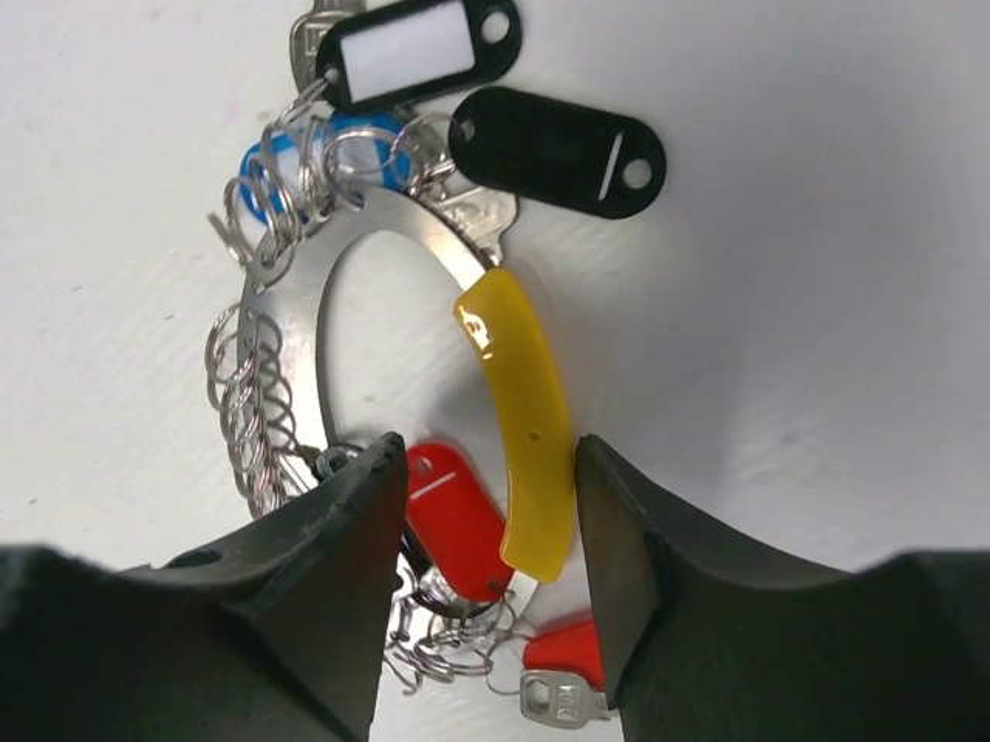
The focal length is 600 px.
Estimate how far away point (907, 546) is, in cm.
13.8
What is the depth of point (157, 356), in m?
0.181
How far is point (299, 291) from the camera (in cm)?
16.2
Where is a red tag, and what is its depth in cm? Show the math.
Position in the image: (454, 518)
Edge pixels: (409, 447), (502, 595)
Apparent size = √((502 - 409)² + (595 - 447)²) = 175 px
Physical size ≈ 4.9 cm
Depth = focal length × physical size / apparent size = 600 × 4.9 / 175 = 16.8 cm
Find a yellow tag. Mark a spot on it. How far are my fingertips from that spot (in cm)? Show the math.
Where the fingertips would meet: pixel (491, 446), depth ≈ 14.9 cm
Yellow tag: pixel (517, 402), depth ≈ 14.3 cm
Forward = object depth - fingertip depth = 14.3 - 14.9 = -0.6 cm
Right of the fingertips ≈ 0.6 cm
Down from the fingertips ≈ -1.1 cm
Distance = √(forward² + right² + down²) = √((-0.6)² + 0.6² + (-1.1)²) = 1.4 cm
